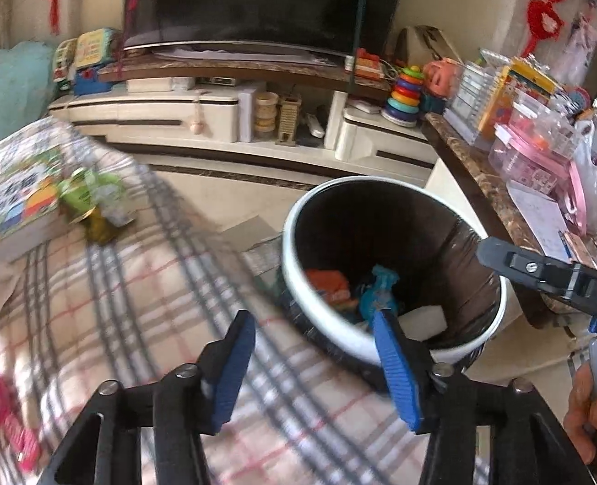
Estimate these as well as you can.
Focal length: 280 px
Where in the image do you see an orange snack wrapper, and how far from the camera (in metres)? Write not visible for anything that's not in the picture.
(329, 286), 0.31 meters
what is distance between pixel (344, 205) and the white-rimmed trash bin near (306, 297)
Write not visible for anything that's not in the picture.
0.14 meters.
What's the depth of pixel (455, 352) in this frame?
0.15 meters.
